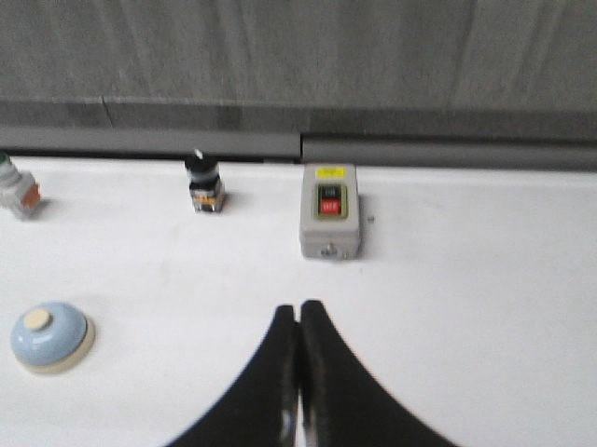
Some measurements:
- how wide would u say the grey control box is
Tell me briefly.
- Just about 5.6 cm.
